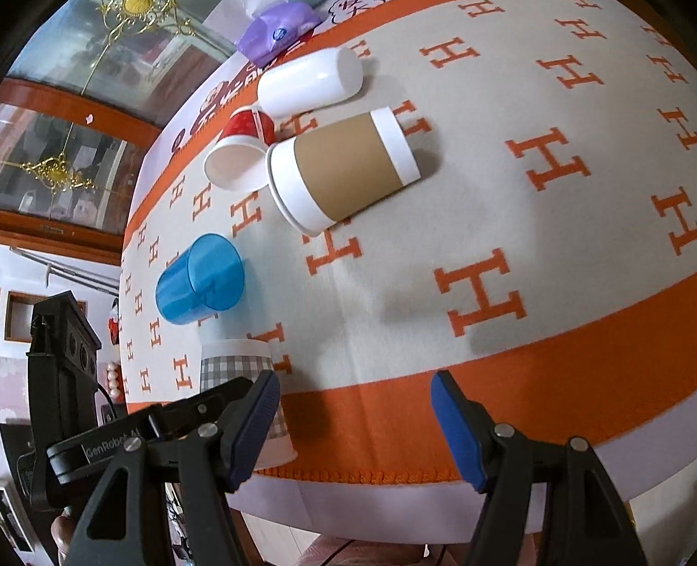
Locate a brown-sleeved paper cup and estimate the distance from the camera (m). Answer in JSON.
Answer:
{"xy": [340, 169], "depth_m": 0.153}

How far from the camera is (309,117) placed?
0.837ft

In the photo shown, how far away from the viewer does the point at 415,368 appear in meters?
0.164

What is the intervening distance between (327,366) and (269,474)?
0.133 meters

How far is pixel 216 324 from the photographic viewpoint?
273 mm

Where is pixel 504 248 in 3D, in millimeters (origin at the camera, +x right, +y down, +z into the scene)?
(93, -22, 148)

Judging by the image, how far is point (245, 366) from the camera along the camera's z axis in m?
0.167

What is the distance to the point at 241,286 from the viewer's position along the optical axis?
25.3 cm

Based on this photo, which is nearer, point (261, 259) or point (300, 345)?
point (300, 345)

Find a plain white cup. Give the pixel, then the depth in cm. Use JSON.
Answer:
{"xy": [308, 83], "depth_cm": 20.3}

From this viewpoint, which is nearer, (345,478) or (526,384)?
(526,384)

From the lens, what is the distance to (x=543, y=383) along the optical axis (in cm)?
12.3

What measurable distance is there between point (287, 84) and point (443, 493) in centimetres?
35.5

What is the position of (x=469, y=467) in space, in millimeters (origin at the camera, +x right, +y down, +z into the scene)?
(39, 58, 68)

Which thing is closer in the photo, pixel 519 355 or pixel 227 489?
pixel 227 489

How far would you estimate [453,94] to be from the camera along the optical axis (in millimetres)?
178

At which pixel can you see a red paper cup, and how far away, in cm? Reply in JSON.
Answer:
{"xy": [240, 147], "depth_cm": 21.6}

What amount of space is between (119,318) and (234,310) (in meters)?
0.514

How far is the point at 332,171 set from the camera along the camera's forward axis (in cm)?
15.4

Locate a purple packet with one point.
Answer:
(276,28)

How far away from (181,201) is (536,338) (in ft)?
1.563
